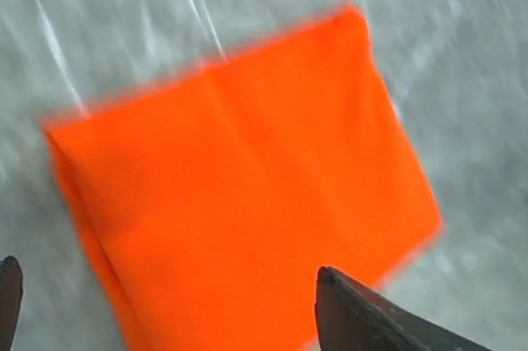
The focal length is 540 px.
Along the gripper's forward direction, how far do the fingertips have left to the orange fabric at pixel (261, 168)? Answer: about 163 mm
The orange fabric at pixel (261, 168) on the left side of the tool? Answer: no
